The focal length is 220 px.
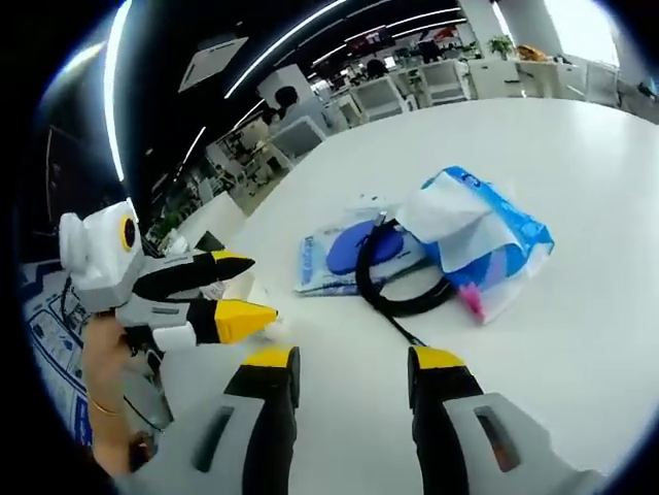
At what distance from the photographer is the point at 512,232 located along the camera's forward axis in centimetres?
13.2

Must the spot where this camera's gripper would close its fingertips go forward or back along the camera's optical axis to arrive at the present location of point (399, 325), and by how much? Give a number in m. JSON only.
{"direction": "forward", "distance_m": 0.079}

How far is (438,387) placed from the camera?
67 mm

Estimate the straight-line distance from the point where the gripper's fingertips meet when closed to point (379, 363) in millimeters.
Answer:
90

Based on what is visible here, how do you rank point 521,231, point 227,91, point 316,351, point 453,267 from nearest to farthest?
point 521,231 → point 453,267 → point 316,351 → point 227,91

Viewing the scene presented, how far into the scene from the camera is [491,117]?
16.32 inches

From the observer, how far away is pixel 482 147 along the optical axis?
0.34 metres

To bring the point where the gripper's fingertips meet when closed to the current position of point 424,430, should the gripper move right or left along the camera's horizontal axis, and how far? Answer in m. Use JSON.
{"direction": "right", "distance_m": 0.018}

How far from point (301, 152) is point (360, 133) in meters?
0.96

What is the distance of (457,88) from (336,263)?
8.708ft

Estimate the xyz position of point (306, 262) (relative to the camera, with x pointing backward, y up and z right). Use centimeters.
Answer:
(-33.4, -1.5, -5.9)

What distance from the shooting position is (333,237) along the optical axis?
340mm

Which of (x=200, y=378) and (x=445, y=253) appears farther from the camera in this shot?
(x=200, y=378)

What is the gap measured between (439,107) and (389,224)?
2.195ft

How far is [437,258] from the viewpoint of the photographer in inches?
7.73

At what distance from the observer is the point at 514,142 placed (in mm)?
303

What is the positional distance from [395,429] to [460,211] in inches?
7.75

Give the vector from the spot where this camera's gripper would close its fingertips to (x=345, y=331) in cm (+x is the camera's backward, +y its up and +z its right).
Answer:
(-11.2, -3.5, -1.0)

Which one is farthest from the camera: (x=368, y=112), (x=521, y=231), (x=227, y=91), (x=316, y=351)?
(x=227, y=91)

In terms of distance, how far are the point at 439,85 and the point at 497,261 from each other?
2.68 meters

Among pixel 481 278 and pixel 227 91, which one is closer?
pixel 481 278

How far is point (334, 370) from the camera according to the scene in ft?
0.69

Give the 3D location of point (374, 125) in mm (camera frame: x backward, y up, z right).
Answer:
(-767, 512, 119)

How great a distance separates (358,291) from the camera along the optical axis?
260 mm

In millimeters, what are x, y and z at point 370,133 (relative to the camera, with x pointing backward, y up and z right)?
(-707, 432, 93)

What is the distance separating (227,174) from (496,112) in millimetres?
5105

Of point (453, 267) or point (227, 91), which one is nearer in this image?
point (453, 267)
